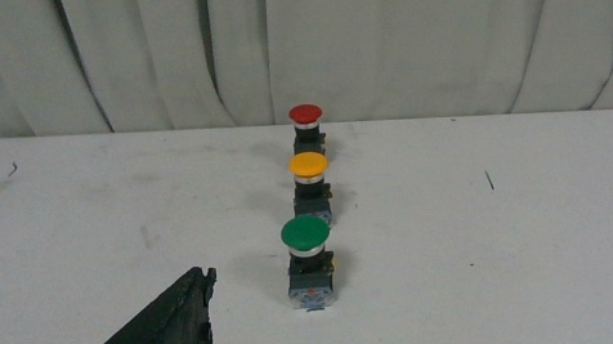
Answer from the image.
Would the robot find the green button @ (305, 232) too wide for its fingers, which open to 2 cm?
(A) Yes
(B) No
A
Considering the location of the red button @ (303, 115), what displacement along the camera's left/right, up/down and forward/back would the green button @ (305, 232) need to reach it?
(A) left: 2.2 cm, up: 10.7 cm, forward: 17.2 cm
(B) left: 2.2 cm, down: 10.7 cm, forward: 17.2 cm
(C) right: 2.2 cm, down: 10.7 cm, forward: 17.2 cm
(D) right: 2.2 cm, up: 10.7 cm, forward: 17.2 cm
A
